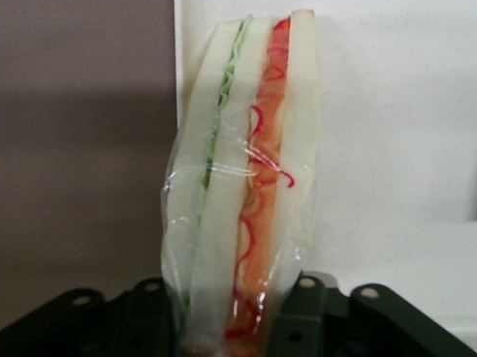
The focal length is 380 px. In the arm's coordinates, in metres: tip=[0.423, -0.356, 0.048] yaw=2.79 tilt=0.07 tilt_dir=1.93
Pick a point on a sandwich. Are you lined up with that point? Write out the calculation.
Sandwich: at (245, 184)
Spot straight below the gripper: (260, 205)
Offset right in the picture ≈ -0.002 m
Offset up in the picture ≈ 0.046 m
Picture right, in the arm's axes = (cos(yaw), sin(yaw)) = (cos(2.79), sin(2.79)) = (-0.939, 0.344)
Picture up, in the arm's axes = (-sin(yaw), cos(yaw)) = (-0.344, -0.939)
Move = offset right × picture right + offset up × picture up = -0.002 × (-0.939, 0.344) + 0.046 × (-0.344, -0.939) = (-0.014, -0.044) m
Target = tip + move = (0.423, -0.356) + (-0.014, -0.044) = (0.409, -0.400) m
Distance to move = √((-0.014)² + (-0.044)²) = 0.046 m
Lined up (within 0.02 m)? 0.046 ≥ 0.02, so no
